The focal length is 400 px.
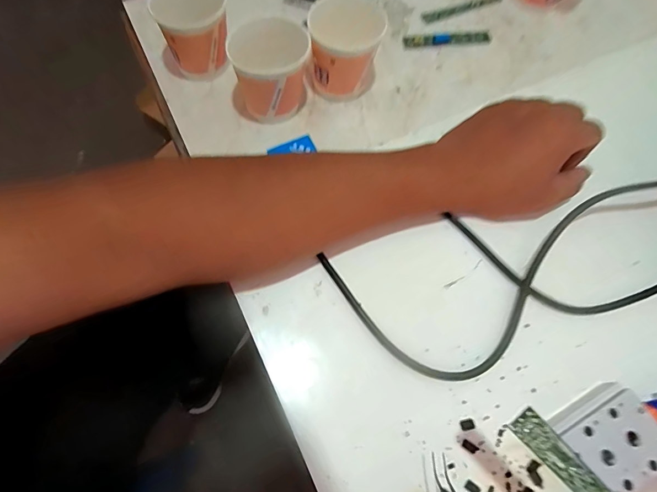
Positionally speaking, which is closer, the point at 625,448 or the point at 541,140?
the point at 625,448

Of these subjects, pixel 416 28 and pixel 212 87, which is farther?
pixel 416 28

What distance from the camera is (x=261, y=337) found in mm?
302

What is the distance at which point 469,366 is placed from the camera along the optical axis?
308mm

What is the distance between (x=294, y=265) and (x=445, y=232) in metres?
0.134

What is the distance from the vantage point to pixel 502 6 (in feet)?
1.559

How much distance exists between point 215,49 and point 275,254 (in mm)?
221

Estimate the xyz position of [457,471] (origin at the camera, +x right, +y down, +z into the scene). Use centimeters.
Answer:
(8.8, 15.6, 28.1)

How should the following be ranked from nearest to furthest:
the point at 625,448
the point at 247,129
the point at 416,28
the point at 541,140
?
the point at 625,448 < the point at 541,140 < the point at 247,129 < the point at 416,28

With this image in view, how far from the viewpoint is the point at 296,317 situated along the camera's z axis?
31.1 cm

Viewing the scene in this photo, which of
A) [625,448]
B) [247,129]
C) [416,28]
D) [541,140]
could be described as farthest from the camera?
[416,28]

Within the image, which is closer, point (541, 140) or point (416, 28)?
point (541, 140)

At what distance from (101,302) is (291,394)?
0.483ft

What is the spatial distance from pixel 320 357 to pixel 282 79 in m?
0.232

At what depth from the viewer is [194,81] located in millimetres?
406

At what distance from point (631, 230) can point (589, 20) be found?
266 millimetres

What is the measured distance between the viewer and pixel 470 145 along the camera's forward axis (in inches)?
13.28

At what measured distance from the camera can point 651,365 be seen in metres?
0.322

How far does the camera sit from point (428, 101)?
41.8 centimetres

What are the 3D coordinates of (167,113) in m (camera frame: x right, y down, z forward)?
(-0.168, -0.137, 0.405)

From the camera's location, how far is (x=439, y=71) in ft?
1.427

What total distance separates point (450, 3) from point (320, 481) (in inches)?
19.70

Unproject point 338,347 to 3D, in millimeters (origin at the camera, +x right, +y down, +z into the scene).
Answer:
(7, 78, 307)
